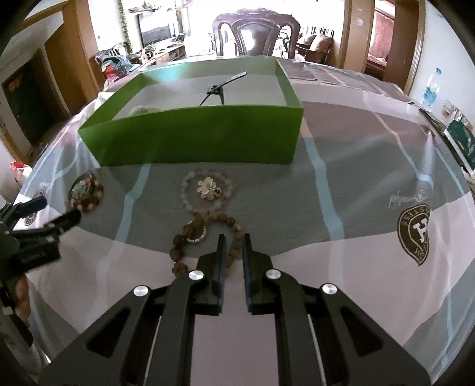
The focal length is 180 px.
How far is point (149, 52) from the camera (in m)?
2.553
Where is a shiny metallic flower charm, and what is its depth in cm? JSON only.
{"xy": [208, 187], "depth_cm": 17.4}
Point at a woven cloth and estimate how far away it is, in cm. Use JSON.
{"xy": [341, 166], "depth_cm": 19.7}
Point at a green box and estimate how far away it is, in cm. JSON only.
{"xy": [196, 139], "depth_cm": 18.0}
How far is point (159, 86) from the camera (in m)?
0.304
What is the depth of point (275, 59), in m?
0.258
